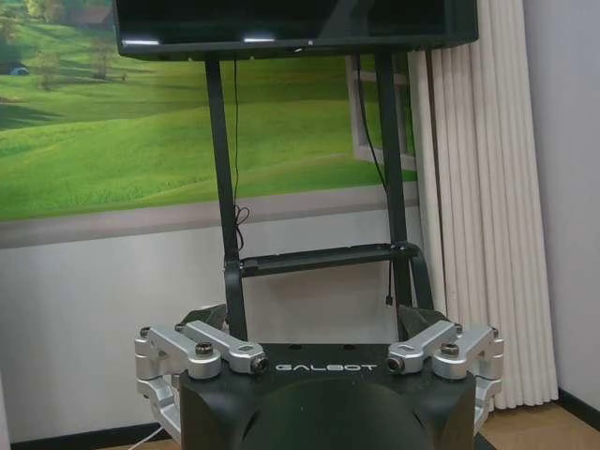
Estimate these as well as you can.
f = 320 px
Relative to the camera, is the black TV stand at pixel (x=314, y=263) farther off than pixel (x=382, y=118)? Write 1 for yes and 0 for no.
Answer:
0
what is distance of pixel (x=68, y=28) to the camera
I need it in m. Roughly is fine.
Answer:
It's roughly 0.88m from the lens.
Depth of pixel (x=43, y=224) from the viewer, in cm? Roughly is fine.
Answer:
I'd estimate 90cm.
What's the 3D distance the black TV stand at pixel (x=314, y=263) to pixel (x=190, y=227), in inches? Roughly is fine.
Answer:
About 16in.
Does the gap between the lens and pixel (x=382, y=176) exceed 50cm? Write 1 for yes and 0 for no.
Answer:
1
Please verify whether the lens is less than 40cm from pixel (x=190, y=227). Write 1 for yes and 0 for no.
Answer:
0
